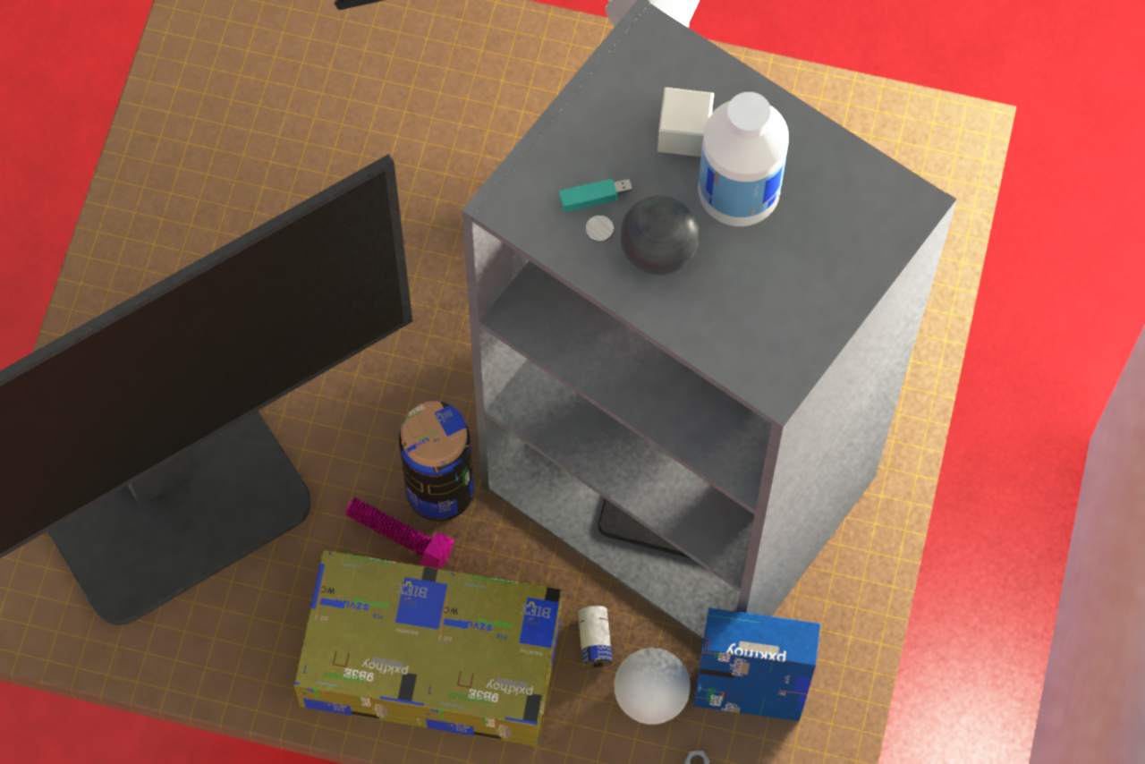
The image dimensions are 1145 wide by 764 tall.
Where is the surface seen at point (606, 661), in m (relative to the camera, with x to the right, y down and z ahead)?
(0.030, 0.247, 2.536)

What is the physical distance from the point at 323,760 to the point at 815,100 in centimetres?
104.6

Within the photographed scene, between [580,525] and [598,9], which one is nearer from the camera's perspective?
[580,525]

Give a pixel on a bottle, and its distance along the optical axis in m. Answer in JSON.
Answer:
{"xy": [742, 160], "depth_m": 1.990}

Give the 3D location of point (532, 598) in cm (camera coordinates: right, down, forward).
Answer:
(-3.5, 18.9, 250.5)

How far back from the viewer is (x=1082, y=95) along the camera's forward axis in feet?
12.021

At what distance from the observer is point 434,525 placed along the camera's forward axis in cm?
260.3

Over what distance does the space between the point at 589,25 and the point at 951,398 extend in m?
0.515

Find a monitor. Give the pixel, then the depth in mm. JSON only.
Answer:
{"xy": [184, 397], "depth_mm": 2430}

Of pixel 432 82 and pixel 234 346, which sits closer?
pixel 234 346

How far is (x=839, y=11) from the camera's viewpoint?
370.9 centimetres

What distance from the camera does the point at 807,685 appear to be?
2431mm

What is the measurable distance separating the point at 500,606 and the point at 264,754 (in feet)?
2.992

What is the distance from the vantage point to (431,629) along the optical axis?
98.18 inches

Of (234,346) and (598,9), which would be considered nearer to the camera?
(234,346)

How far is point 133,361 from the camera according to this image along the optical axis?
2.314 m

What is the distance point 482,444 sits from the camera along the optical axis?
98.74 inches

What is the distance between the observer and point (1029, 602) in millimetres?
3406

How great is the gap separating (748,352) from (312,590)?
0.682 meters
